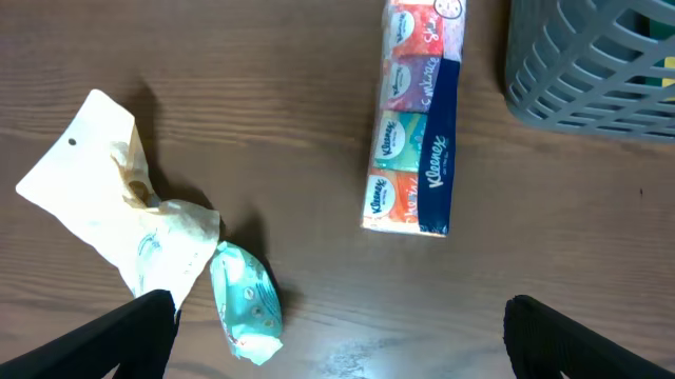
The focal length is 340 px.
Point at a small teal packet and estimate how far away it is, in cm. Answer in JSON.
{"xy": [245, 300], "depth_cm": 31.2}
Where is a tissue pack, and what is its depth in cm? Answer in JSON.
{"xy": [416, 125], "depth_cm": 29.8}
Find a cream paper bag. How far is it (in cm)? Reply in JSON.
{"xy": [95, 200], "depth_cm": 35.8}
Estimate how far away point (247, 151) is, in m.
0.38
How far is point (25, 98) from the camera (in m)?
0.42
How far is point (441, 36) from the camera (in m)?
0.31
